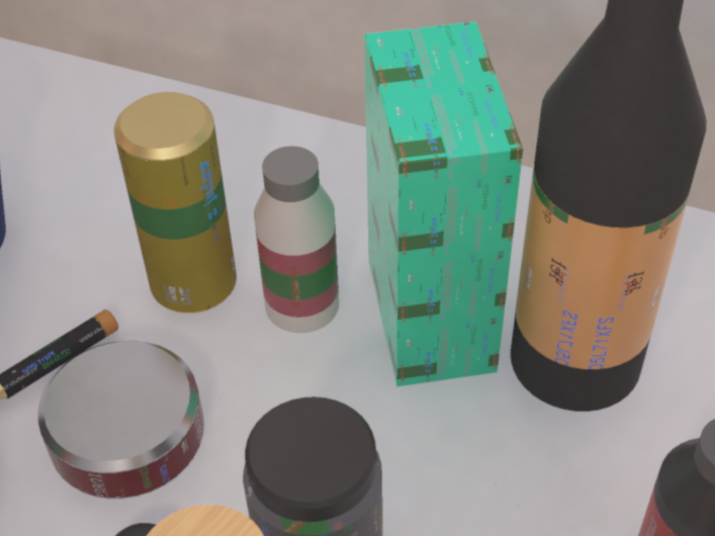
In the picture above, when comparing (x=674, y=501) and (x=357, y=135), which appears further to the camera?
(x=357, y=135)

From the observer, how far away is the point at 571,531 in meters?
0.616

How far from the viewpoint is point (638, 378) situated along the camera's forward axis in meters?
0.674

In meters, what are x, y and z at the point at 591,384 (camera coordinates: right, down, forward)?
(0.127, 0.063, 0.646)

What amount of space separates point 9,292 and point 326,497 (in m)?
0.319

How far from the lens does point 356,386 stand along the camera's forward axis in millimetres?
679

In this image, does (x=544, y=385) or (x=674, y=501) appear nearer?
(x=674, y=501)

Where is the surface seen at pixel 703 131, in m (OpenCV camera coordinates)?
(0.157, -0.062, 0.538)

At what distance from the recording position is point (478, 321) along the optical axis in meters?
0.644

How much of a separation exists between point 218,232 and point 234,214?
9.4 centimetres

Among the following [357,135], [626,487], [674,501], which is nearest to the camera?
[674,501]

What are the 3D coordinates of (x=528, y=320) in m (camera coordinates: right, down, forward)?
(0.092, 0.028, 0.637)

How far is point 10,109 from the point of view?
84.3 centimetres

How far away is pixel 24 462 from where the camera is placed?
0.651 metres

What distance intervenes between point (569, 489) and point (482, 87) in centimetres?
21.9

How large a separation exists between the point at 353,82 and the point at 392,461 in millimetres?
424

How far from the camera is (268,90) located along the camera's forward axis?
1.026 metres

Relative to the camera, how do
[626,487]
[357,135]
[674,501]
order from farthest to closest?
1. [357,135]
2. [626,487]
3. [674,501]

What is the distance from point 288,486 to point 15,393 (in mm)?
243

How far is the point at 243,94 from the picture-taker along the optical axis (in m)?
1.041

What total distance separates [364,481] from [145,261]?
0.251 m

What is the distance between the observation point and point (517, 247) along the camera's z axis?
0.748 metres

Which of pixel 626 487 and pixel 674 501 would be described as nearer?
pixel 674 501
